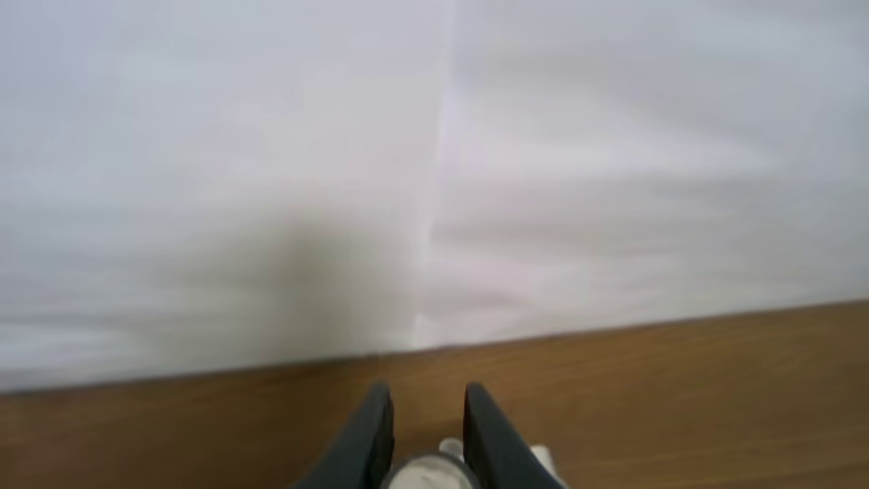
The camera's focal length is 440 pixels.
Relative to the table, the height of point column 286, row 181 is 22.5 cm.
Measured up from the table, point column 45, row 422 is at 0.0 cm.
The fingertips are 31.7 cm off the table.
